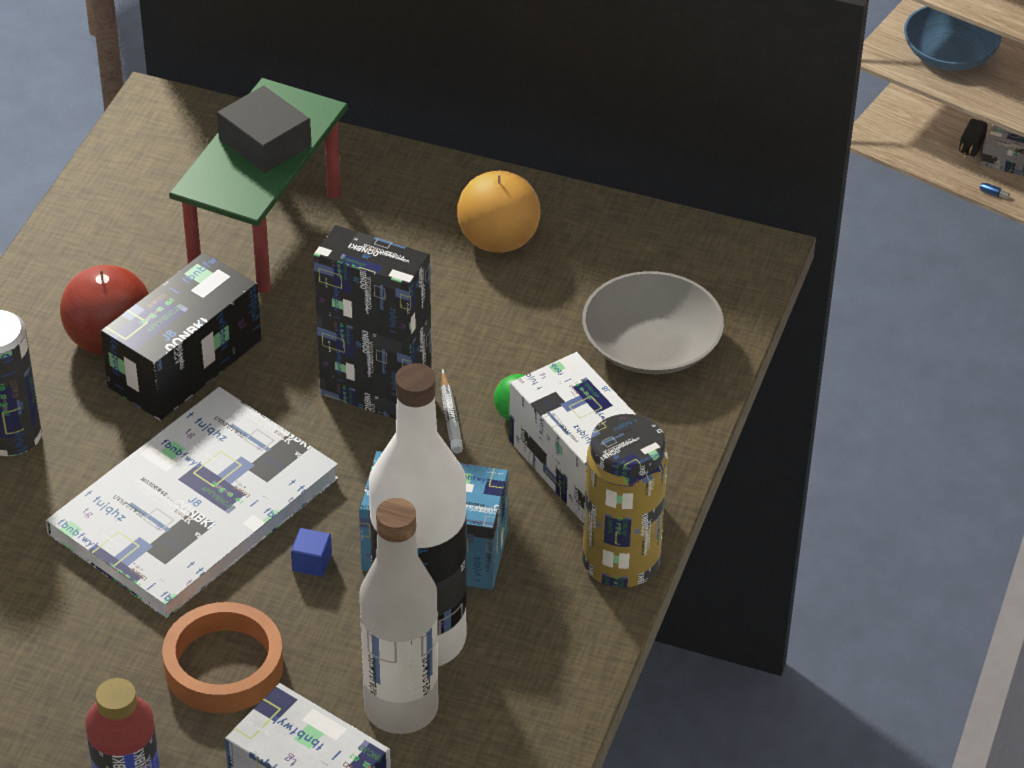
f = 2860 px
What's the z-distance of the bottle at [399, 627] from the camera? Use a full sentence.
Answer:
In this image, the depth of the bottle at [399, 627] is roughly 7.2 feet.
What's the z-distance of point [111, 510] from the camera? Use a full sentence.
Answer:
In this image, the depth of point [111, 510] is roughly 8.0 feet.
What's the z-distance of point [95, 569] from the camera? Use a full sentence.
Answer:
In this image, the depth of point [95, 569] is roughly 7.9 feet.
What's the z-distance of point [1003, 70] from the camera? Use a full sentence.
Answer:
In this image, the depth of point [1003, 70] is roughly 12.4 feet.
What's the z-distance of the cube at [311, 552] from the camera? Use a full sentence.
Answer:
In this image, the depth of the cube at [311, 552] is roughly 7.8 feet.
What's the z-distance of point [285, 289] from the camera? Use a full sentence.
Answer:
In this image, the depth of point [285, 289] is roughly 8.7 feet.
